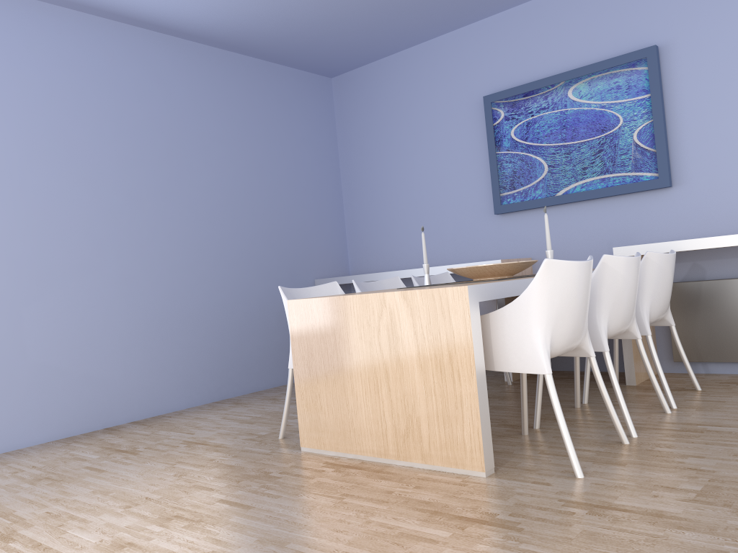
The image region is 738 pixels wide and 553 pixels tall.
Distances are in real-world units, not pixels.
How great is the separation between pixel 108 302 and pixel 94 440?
0.90 metres

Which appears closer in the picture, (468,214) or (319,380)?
(319,380)

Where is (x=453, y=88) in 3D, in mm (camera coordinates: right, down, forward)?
(675, -1497, 5097)

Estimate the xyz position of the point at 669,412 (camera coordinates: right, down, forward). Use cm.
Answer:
(145, 66, 309)

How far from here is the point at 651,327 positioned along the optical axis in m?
4.14

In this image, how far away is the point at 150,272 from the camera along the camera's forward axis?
173 inches

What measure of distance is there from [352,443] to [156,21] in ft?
10.8

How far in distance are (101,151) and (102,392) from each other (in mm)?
1566

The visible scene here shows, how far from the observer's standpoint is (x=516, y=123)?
15.4 feet

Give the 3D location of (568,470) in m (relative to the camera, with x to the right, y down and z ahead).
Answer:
(0.74, 0.72, 2.37)

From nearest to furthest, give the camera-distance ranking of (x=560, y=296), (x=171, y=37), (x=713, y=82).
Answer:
(x=560, y=296) → (x=713, y=82) → (x=171, y=37)

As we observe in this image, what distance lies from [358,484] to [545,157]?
2.98 meters

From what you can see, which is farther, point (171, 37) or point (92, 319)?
point (171, 37)

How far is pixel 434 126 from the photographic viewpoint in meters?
5.23

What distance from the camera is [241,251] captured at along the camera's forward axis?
5.00 metres

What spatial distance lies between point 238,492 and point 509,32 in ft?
12.5

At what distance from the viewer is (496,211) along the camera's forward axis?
15.8 feet

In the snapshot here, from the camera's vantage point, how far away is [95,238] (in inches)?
162

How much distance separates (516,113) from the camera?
15.4 feet

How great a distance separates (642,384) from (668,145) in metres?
1.53

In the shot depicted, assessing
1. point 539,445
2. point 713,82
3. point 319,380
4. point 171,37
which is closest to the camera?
point 539,445

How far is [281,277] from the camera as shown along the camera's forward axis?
17.3 ft
